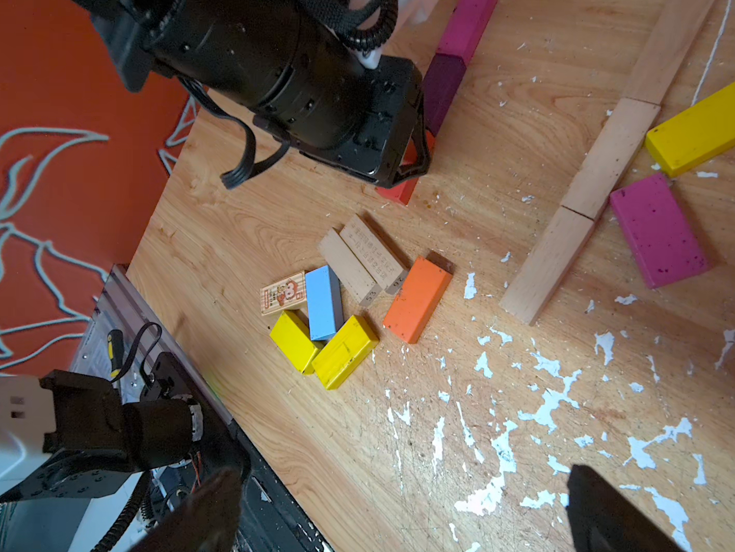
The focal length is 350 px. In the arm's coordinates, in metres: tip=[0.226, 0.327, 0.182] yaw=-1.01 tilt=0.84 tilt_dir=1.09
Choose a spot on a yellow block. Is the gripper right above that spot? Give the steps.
Yellow block: pixel (718, 122)
Spot straight below the gripper: (524, 422)
Gap right in the picture ≈ 0.123 m
Gap up in the picture ≈ 0.165 m
Picture right, in the arm's axes = (cos(yaw), sin(yaw)) = (cos(-1.01), sin(-1.01)) = (0.532, -0.847)
Picture up, in the arm's axes = (-sin(yaw), cos(yaw)) = (0.847, 0.532)
Move = gap right × picture right + gap up × picture up = 0.123 × (0.532, -0.847) + 0.165 × (0.847, 0.532) = (0.205, -0.016) m
Goal = tip + move = (0.226, 0.327) + (0.205, -0.016) = (0.431, 0.311) m
Distance to move = √(0.205² + (-0.016)²) = 0.206 m
Lined up (within 0.02 m)? 0.206 ≥ 0.02, so no
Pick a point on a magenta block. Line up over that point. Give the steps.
Magenta block: pixel (658, 229)
Spot straight below the gripper: (524, 422)
Gap right in the picture ≈ 0.087 m
Gap up in the picture ≈ 0.108 m
Picture right, in the arm's axes = (cos(yaw), sin(yaw)) = (cos(-1.01), sin(-1.01)) = (0.532, -0.847)
Picture up, in the arm's axes = (-sin(yaw), cos(yaw)) = (0.847, 0.532)
Move = gap right × picture right + gap up × picture up = 0.087 × (0.532, -0.847) + 0.108 × (0.847, 0.532) = (0.138, -0.016) m
Goal = tip + move = (0.226, 0.327) + (0.138, -0.016) = (0.364, 0.311) m
Distance to move = √(0.138² + (-0.016)²) = 0.139 m
Lined up already (within 0.02 m)? 0.139 ≥ 0.02, so no
